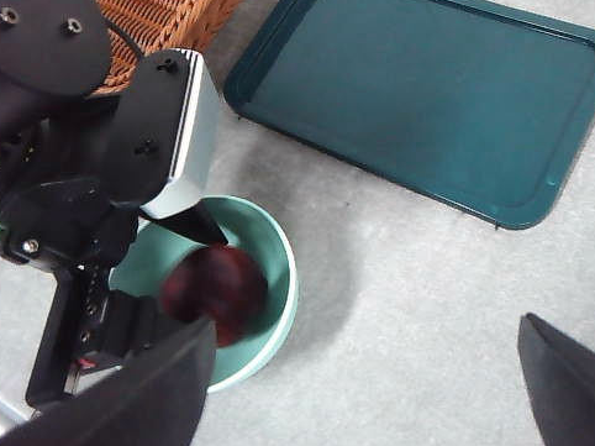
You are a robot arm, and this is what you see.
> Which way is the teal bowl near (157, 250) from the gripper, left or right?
left
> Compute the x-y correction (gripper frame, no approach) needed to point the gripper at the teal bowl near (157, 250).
5.4 in left; 3.6 in down
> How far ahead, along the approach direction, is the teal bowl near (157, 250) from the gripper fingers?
8.9 in
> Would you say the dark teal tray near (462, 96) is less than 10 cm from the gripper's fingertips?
no
